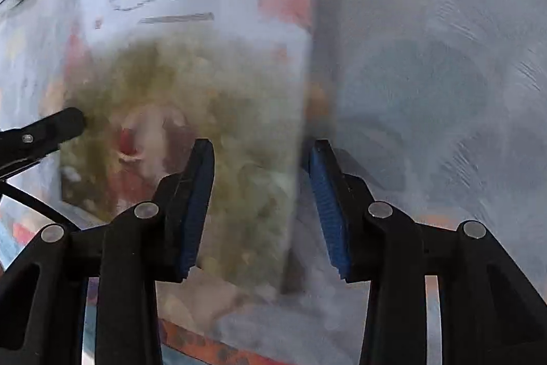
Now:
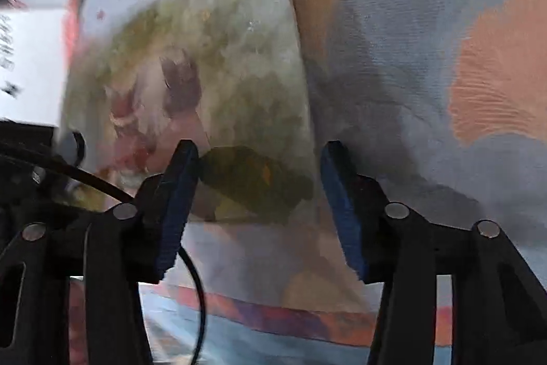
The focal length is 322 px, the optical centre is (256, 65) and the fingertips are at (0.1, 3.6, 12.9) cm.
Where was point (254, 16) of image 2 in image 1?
[263, 126]
